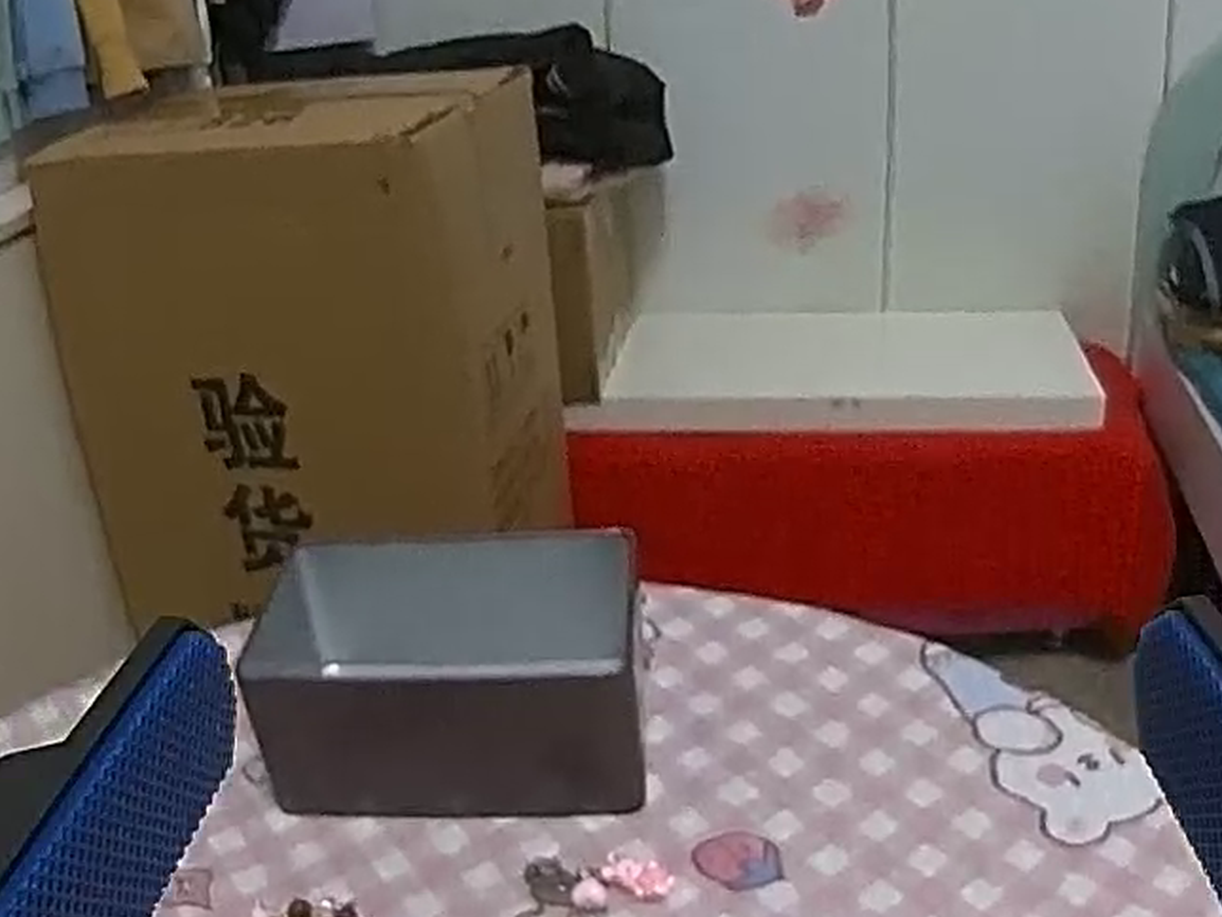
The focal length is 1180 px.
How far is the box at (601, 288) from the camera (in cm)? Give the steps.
Physical span: about 26.1 cm
Edges: (601, 175), (601, 379)
Span in the image = 379 - 175 = 204 px
Depth = focal length * physical span / span in the image = 1180 * 26.1 / 204 = 151.0 cm
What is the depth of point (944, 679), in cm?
46.9
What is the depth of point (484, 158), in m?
1.119
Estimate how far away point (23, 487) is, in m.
1.058
